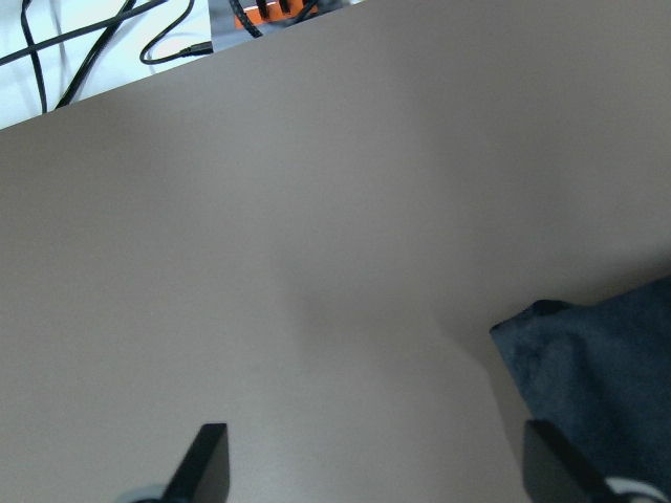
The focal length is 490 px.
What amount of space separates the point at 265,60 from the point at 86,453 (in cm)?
24.0

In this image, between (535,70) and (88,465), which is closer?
(88,465)

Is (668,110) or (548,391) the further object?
(668,110)

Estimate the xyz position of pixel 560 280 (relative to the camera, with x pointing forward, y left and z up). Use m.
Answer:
(0.251, -0.115, -0.013)

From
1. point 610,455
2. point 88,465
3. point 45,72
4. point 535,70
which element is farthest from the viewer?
point 45,72

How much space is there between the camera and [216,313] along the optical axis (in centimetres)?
26.2

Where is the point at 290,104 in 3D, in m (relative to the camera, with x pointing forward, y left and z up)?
(0.289, 0.027, 0.089)

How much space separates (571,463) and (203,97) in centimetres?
26.8

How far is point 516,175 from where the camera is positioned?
267 mm

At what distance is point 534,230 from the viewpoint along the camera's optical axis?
0.259m

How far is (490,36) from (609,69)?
0.070m

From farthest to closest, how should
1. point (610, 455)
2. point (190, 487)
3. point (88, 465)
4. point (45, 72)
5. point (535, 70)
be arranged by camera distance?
point (45, 72) > point (535, 70) > point (88, 465) > point (610, 455) > point (190, 487)

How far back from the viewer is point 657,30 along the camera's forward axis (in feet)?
0.914

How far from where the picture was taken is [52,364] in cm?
26.2

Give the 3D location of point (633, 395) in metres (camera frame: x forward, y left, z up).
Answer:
(0.218, -0.134, -0.063)

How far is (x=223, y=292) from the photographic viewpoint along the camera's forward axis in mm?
264

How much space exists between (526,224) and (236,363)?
0.170 m

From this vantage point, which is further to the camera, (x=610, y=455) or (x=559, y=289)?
(x=559, y=289)

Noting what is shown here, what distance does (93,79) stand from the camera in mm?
365

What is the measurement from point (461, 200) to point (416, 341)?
0.080m

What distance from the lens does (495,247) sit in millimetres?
258

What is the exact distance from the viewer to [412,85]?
28.6 centimetres

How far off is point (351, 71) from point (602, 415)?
0.738 feet
